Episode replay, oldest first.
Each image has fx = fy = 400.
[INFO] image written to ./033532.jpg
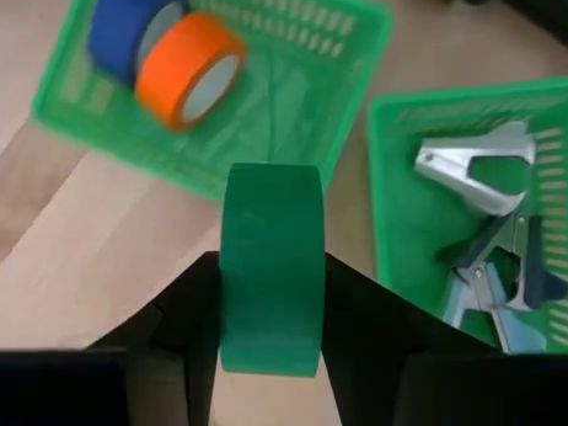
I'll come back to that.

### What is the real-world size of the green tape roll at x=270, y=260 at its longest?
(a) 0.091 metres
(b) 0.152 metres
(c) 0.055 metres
(c)

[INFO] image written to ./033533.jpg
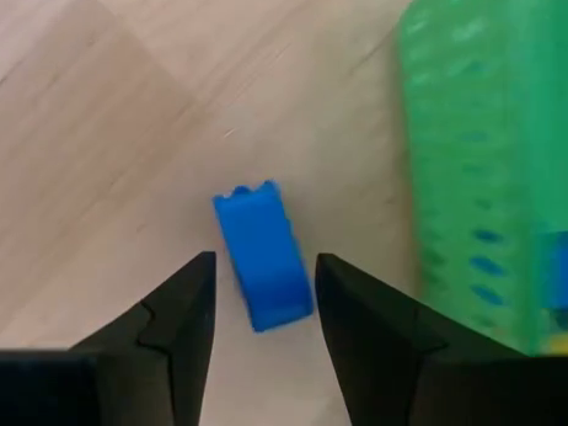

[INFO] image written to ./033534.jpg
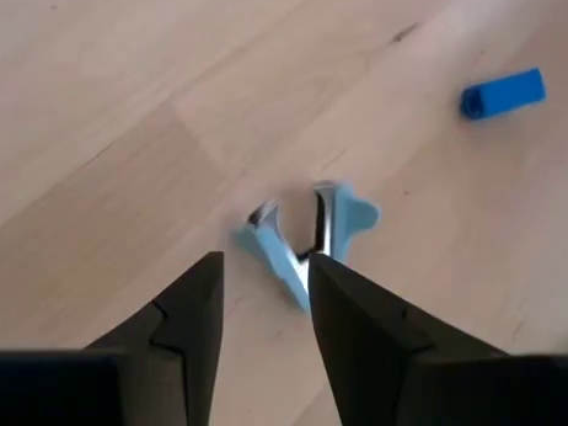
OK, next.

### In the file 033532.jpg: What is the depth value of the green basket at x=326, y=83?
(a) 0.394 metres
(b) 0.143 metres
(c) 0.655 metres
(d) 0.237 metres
(d)

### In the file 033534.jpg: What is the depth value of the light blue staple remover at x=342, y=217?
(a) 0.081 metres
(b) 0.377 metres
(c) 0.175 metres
(c)

